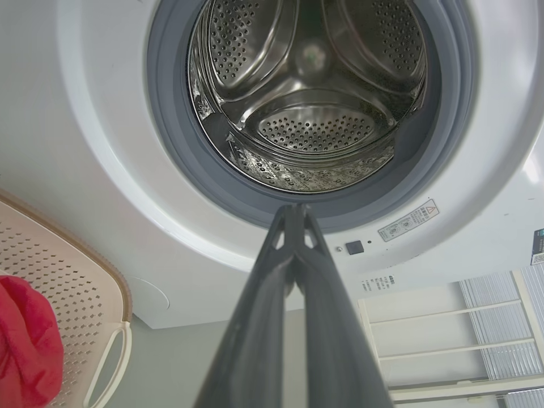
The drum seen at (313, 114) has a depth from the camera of 68 centimetres.
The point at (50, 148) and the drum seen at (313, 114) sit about 52 centimetres from each other.
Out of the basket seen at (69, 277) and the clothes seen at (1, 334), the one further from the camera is the basket.
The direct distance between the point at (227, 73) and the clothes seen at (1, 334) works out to 60 centimetres.
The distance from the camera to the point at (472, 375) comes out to 202 centimetres.
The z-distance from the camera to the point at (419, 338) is 221 centimetres.
